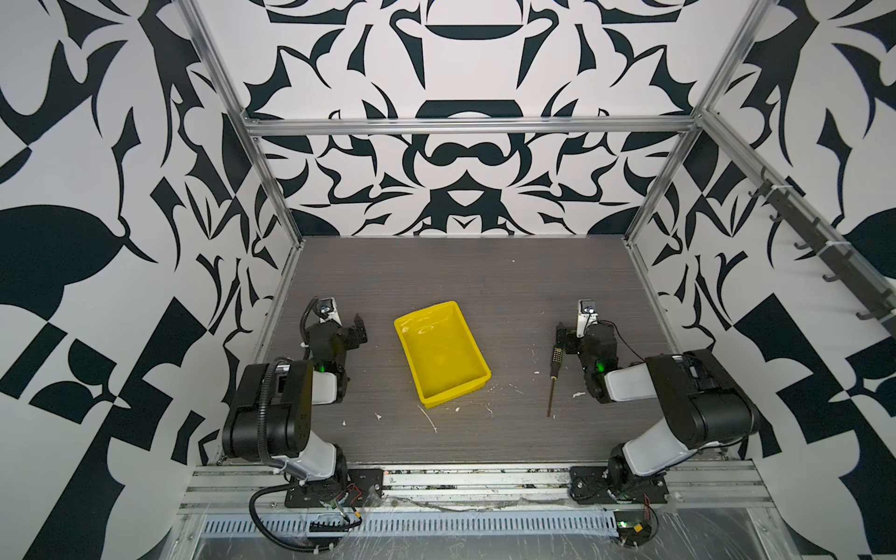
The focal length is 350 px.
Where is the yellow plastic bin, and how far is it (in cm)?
(444, 360), 95.5 cm
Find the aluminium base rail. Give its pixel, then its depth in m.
(201, 487), 0.767 m
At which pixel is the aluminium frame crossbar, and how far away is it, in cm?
(246, 126), 93.5 cm
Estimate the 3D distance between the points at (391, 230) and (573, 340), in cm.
71.9
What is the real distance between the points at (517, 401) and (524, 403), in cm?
1.7
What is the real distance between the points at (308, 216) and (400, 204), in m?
0.322
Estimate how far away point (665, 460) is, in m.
0.566
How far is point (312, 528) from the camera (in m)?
0.734
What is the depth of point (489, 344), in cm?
97.4
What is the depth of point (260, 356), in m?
1.008
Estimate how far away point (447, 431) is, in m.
0.835
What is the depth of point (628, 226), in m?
1.256
